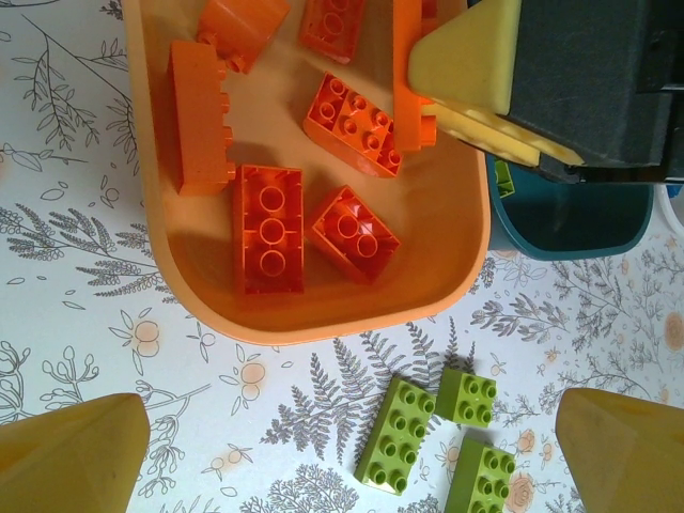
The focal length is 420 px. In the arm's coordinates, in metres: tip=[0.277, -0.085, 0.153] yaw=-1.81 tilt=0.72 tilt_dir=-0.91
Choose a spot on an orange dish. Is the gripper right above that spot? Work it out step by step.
Orange dish: pixel (321, 324)
Where the gripper would land: (223, 346)
Offset right in the picture ≈ 0.027 m
Offset up in the picture ≈ 0.014 m
Picture right, in the arm's axes = (cos(yaw), sin(yaw)) = (cos(-1.81), sin(-1.81)) = (-0.237, -0.972)
Picture up, in the arm's axes = (-sin(yaw), cos(yaw)) = (0.972, -0.237)
Move = offset right × picture right + offset up × picture up = 0.027 × (-0.237, -0.972) + 0.014 × (0.972, -0.237) = (0.007, -0.030) m
Goal = tip + move = (0.277, -0.085) + (0.007, -0.030) = (0.284, -0.115) m
Length of the move = √(0.007² + (-0.030)²) = 0.031 m
Lined up (within 0.02 m)? 0.031 ≥ 0.02, so no
